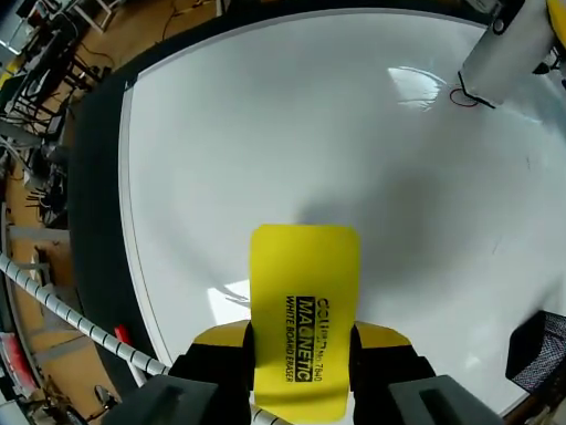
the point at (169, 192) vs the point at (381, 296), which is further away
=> point at (169, 192)
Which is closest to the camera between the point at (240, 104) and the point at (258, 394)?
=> point at (258, 394)
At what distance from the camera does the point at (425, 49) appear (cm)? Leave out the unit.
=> 18.2
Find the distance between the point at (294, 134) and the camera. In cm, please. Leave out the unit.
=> 18.6
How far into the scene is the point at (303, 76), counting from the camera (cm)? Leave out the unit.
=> 19.3
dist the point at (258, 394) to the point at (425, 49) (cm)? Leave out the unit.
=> 34.2
